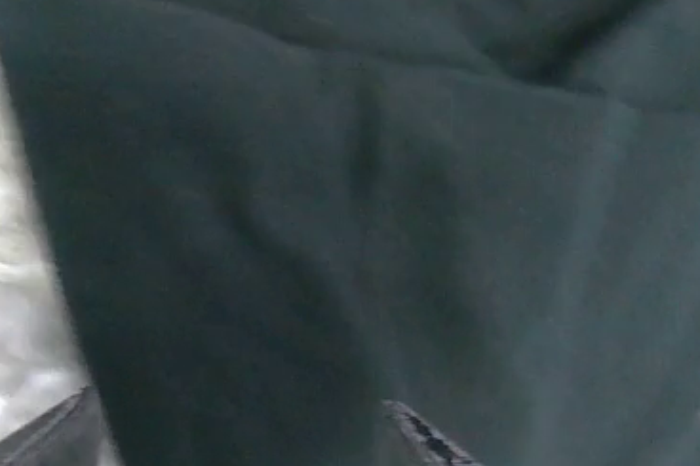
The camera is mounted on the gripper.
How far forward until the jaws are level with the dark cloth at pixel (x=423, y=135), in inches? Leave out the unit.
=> 3.1
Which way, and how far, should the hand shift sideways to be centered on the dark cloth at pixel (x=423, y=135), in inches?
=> right by 1.8
